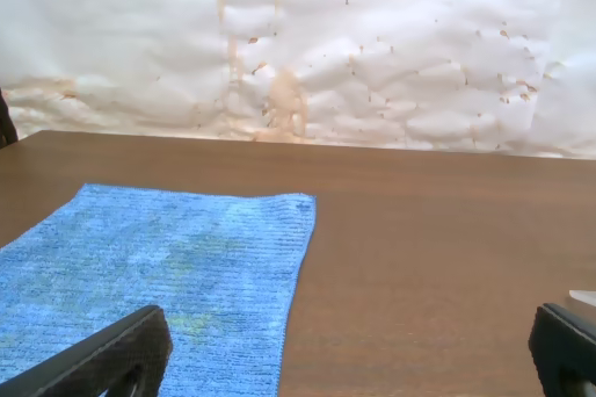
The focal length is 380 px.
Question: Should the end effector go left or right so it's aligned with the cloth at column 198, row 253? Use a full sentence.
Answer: In the photo, the cloth at column 198, row 253 is found to the left of the gripper.

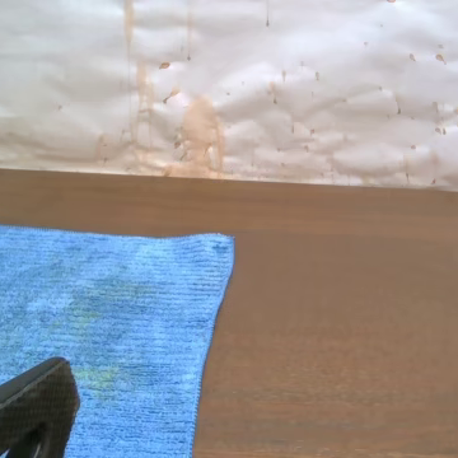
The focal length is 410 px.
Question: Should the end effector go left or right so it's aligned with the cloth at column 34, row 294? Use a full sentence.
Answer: In the photo, the cloth at column 34, row 294 is found to the left of the gripper.

